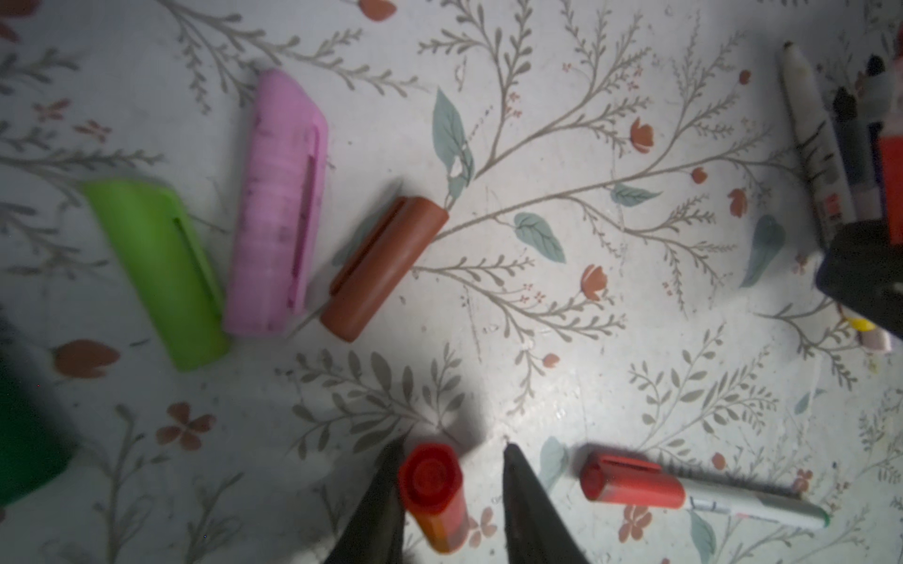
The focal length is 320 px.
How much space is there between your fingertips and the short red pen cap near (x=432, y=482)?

1.6 centimeters

